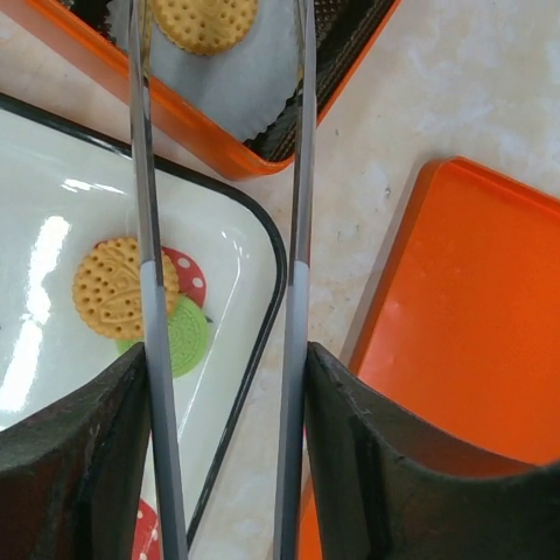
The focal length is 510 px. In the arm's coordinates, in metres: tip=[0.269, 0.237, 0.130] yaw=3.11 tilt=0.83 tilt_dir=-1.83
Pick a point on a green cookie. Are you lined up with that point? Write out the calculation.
Green cookie: pixel (186, 321)
Spot straight below the gripper: (184, 311)
Offset right in the image ~ 0.001 m
Offset up in the image ~ -0.006 m
Image right, in the arm's axes = (cos(yaw), sin(yaw)) = (cos(3.11), sin(3.11)) = (-1.000, 0.032)
Image up, in the arm's axes = (-sin(yaw), cos(yaw)) = (-0.032, -1.000)
Move = offset right * image right + offset up * image up = 0.001 * (-1.000, 0.032) + (-0.006) * (-0.032, -1.000) = (-0.001, 0.006) m
New position = tip + move = (0.269, 0.237) + (-0.001, 0.006) = (0.268, 0.243) m
Length of the move = sqrt((-0.001)**2 + 0.006**2) = 0.006 m
Lined up (within 0.02 m)? 0.006 < 0.02, so yes
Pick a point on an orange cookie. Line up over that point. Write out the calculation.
Orange cookie: pixel (203, 23)
Spot straight below the gripper: (184, 311)
Offset right in the image ~ 0.008 m
Offset up in the image ~ 0.132 m
Image right, in the arm's axes = (cos(yaw), sin(yaw)) = (cos(3.11), sin(3.11)) = (-1.000, 0.032)
Image up, in the arm's axes = (-sin(yaw), cos(yaw)) = (-0.032, -1.000)
Move = offset right * image right + offset up * image up = 0.008 * (-1.000, 0.032) + 0.132 * (-0.032, -1.000) = (-0.012, -0.132) m
New position = tip + move = (0.269, 0.237) + (-0.012, -0.132) = (0.257, 0.105) m
Length of the move = sqrt((-0.012)**2 + (-0.132)**2) = 0.133 m
Lined up before moving (within 0.02 m)? 0.133 >= 0.02, so no
